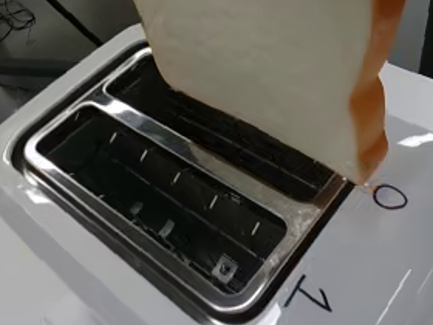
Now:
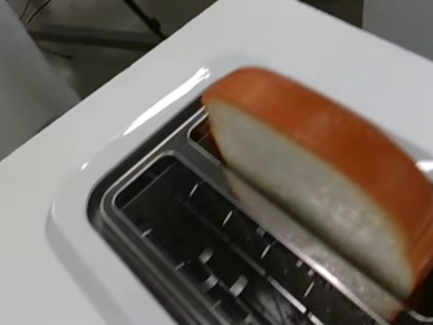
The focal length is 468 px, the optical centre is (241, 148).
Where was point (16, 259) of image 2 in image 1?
out of view
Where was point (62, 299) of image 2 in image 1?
[11, 294]
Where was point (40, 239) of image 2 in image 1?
out of view
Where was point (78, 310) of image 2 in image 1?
[27, 302]
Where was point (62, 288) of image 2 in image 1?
[11, 284]
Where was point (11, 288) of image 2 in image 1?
out of view
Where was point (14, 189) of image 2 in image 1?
out of view
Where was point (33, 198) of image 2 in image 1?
out of view
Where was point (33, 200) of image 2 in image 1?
out of view
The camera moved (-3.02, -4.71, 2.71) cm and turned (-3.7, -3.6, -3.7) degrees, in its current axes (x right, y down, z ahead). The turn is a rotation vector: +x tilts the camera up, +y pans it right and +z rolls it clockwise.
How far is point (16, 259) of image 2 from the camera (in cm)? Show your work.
Same point in image 1: out of view, so can't triangulate
Depth ≈ 48.9 cm
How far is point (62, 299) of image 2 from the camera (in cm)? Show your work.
Same point in image 1: (11, 294)
Lens distortion: small
Without the rotation = (11, 294) rotated by (3.7, 3.6, 3.7) degrees = (42, 244)
Parallax in y = 244 - 299 = -55 px
Pixels from centre = 244 - 148 = 96 px
Depth = (focal length × move down - pixels from centre × move ahead) / parallax = (468 × (-4.71) - 96 × 2.71) / (-55) = (-2204.28 - 260.16) / (-55) = -2464.44 / (-55) = 44.8 cm
